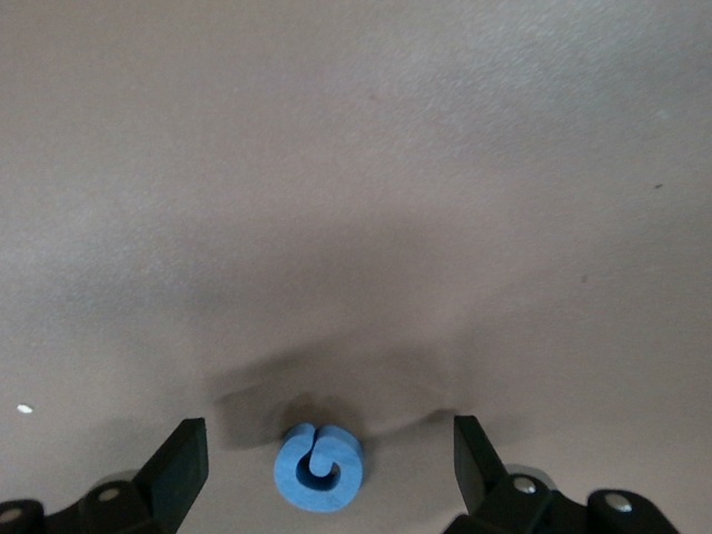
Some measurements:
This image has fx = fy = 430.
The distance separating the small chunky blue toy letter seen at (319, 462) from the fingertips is 1.7 centimeters.
